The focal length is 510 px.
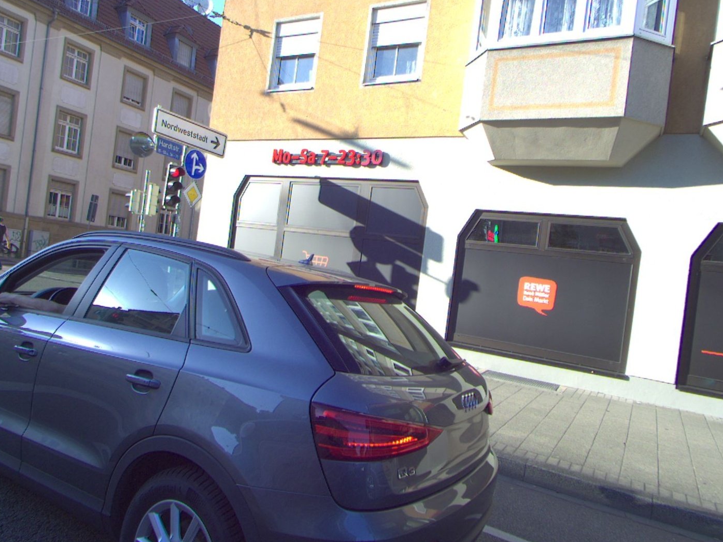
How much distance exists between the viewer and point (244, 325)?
3.33 metres

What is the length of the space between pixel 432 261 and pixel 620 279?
3.16 meters

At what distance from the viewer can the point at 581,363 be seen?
28.0 feet

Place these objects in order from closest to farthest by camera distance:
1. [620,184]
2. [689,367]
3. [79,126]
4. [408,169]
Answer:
[689,367] < [620,184] < [408,169] < [79,126]

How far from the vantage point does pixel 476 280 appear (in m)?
9.43

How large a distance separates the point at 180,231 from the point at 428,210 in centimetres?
2594

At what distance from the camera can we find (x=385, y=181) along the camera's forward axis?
10.4 metres

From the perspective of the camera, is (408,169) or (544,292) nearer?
(544,292)

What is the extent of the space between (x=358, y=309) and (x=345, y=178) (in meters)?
8.56

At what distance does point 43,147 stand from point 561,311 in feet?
83.9

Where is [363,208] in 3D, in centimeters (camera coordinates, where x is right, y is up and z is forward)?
(3, 124, 1056)

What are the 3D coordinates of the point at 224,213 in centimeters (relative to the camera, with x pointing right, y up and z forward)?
(-333, 135, 1232)

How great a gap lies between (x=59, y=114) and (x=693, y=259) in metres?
27.8

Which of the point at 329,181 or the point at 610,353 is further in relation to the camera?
the point at 329,181

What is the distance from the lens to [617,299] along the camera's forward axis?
8376mm

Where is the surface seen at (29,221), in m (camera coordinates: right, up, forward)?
(-16.12, 2.31, 24.37)

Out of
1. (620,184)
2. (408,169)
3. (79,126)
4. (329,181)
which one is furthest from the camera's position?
(79,126)

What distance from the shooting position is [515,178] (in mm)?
9128

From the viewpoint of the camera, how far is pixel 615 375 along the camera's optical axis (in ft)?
27.0

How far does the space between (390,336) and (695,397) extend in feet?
23.9

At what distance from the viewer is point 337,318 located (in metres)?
3.16

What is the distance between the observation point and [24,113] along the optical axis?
937 inches

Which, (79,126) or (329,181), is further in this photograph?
(79,126)
